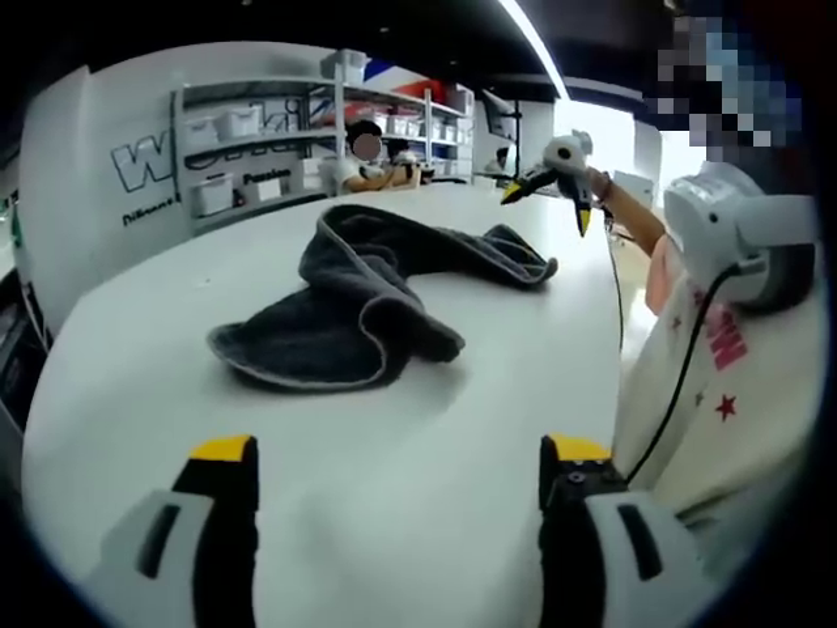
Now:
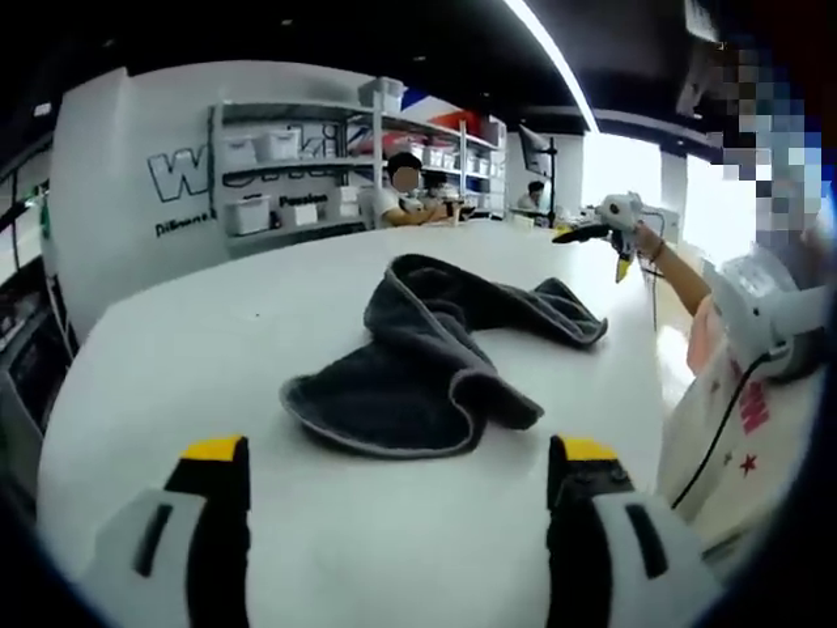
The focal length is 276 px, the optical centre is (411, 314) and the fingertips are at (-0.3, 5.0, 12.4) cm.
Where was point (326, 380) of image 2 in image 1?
[255, 325]
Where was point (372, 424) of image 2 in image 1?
[293, 361]
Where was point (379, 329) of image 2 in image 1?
[309, 274]
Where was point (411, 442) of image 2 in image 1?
[328, 376]
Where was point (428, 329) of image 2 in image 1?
[352, 268]
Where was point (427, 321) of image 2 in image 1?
[351, 261]
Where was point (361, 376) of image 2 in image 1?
[288, 318]
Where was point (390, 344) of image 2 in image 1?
[316, 287]
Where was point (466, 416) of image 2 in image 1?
[377, 345]
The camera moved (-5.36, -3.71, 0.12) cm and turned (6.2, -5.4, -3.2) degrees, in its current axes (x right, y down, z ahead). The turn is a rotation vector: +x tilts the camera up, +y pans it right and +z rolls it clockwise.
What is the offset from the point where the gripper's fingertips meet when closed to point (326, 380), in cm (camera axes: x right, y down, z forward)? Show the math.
Same point in image 1: (255, 325)
Lens distortion: too large to triangulate
Depth by eye ≈ 26.7 cm
Right of the camera ≈ -8.6 cm
Down from the camera ≈ 6.8 cm
Offset = (right, down, depth) - fingertips = (-8.6, 6.8, 26.7) - (-0.3, 5.0, 12.4) = (-8.3, 1.8, 14.3) cm
Would closing now pinch that exact spot? no
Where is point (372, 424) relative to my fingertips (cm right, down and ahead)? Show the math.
Same point in image 1: (293, 361)
Lens distortion: too large to triangulate
Depth by eye ≈ 23.3 cm
Right of the camera ≈ -3.5 cm
Down from the camera ≈ 10.0 cm
Offset = (right, down, depth) - fingertips = (-3.5, 10.0, 23.3) - (-0.3, 5.0, 12.4) = (-3.2, 5.0, 10.9) cm
Would closing now pinch that exact spot? no
